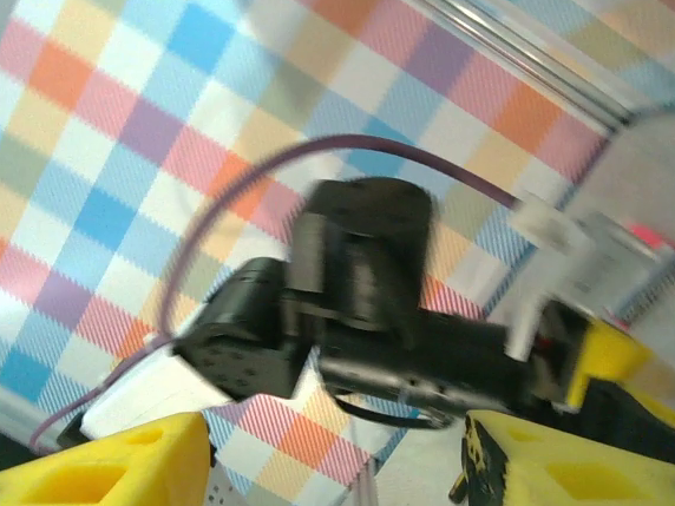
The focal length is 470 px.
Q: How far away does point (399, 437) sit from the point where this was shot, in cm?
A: 85.2 centimetres
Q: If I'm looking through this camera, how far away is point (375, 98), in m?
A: 0.771 metres
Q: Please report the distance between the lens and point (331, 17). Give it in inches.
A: 29.5 inches
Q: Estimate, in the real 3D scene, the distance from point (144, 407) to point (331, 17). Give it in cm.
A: 65.8 centimetres
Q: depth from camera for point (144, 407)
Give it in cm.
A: 34.0 centimetres
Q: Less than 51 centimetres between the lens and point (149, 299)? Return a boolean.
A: false
